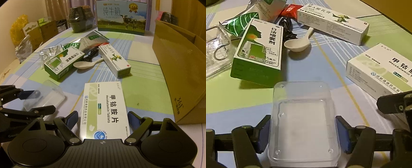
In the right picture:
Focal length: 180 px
Measured point to point, the white spoon @ (298, 43) and the green spray box @ (259, 48) are 7.7 cm apart.
The depth at the white spoon @ (298, 43) is 27.1 cm.
Measured from the camera, the closer of the point at (297, 92) and the long ointment box @ (331, 23) is the point at (297, 92).
